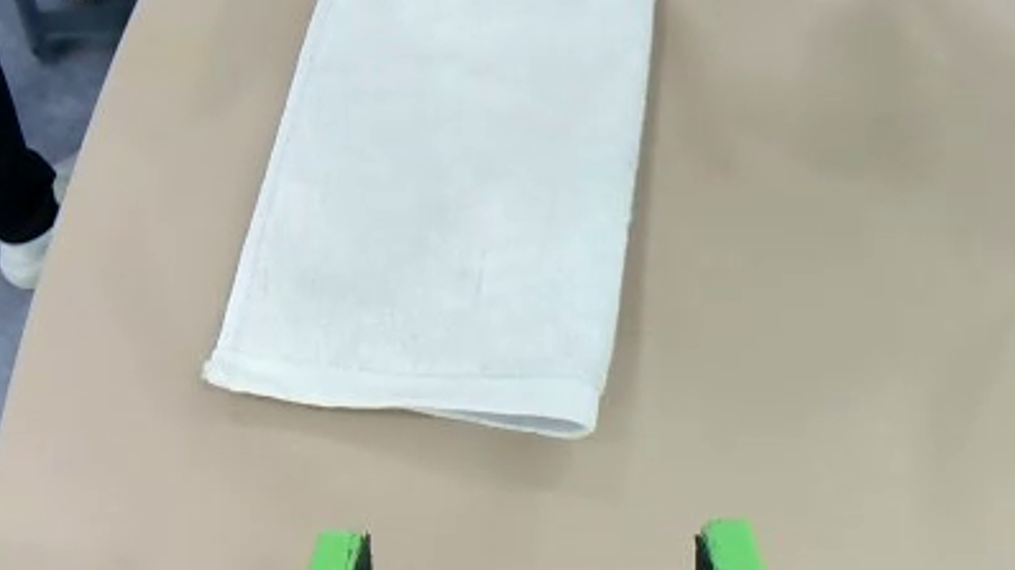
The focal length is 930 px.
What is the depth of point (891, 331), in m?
0.434
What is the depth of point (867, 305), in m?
0.437
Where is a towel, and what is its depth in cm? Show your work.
Position in the image: (438, 238)
Edge pixels: (288, 106), (637, 154)
Size in the image = sqrt((637 - 288)^2 + (154 - 106)^2) = 352 px
Actual size ≈ 17.9 cm
Distance = focal length * actual size / size in the image = 930 * 17.9 / 352 = 47.3 cm
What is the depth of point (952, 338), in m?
0.434
